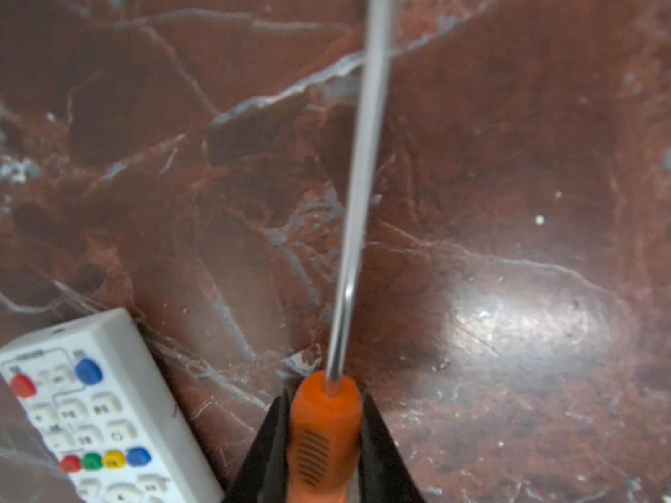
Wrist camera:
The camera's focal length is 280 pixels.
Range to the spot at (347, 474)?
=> 8.1 centimetres
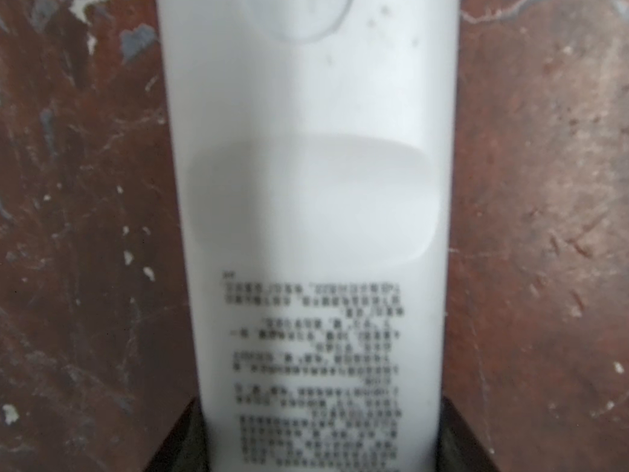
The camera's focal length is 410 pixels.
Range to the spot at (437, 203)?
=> 6.6 centimetres
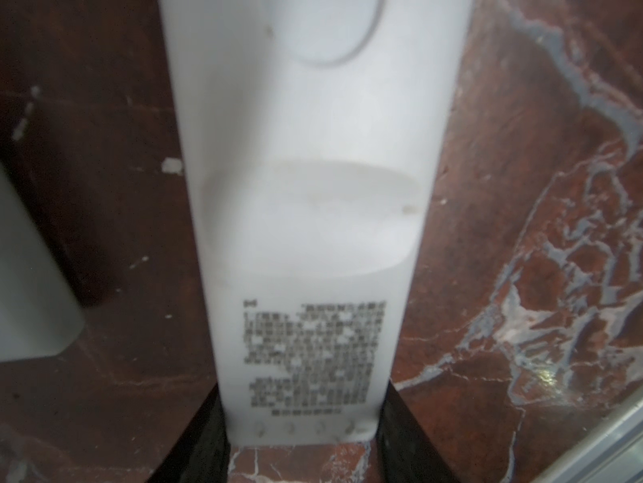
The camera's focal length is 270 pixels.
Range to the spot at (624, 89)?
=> 6.6 centimetres
